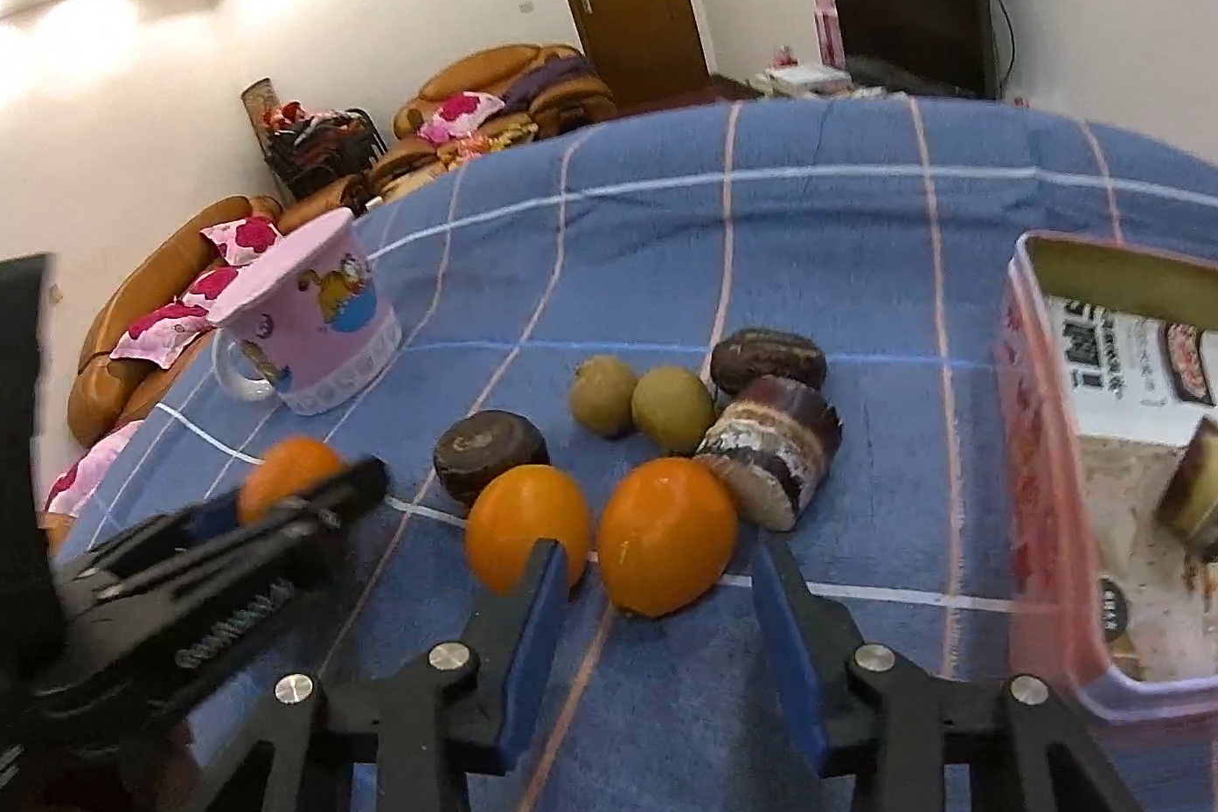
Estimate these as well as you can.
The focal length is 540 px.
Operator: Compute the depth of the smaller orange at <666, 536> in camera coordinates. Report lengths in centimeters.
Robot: 12.4 cm
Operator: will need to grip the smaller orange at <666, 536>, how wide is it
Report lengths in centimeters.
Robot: 3.4 cm
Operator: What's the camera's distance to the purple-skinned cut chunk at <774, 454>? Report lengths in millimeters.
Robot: 131 mm
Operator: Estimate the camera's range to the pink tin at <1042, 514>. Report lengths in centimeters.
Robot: 9.8 cm
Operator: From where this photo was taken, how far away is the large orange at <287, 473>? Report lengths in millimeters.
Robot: 144 mm
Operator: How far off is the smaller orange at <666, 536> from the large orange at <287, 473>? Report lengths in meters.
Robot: 0.124 m
